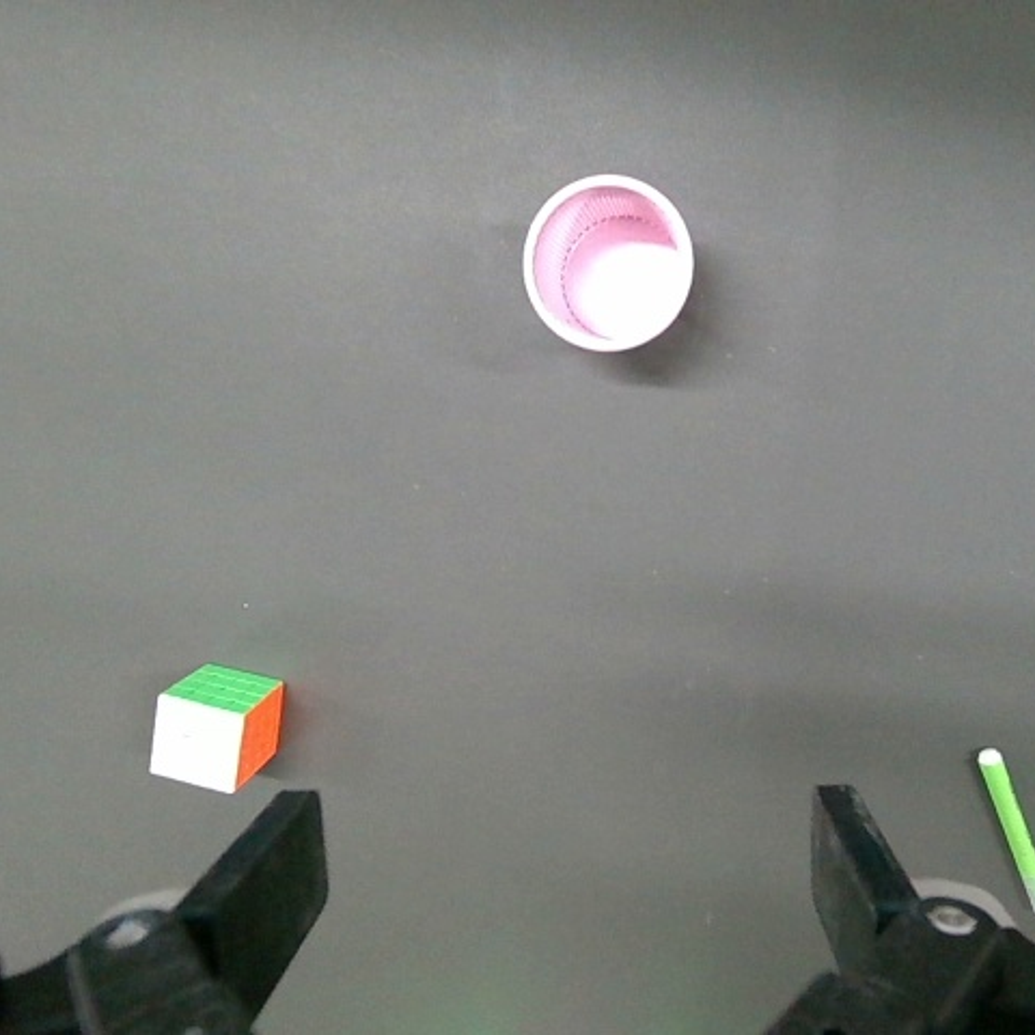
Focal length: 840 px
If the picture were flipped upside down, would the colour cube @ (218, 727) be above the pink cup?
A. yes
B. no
A. yes

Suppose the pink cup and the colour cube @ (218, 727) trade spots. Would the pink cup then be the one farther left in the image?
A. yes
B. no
A. yes

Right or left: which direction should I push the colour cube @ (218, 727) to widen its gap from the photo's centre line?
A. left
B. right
A. left

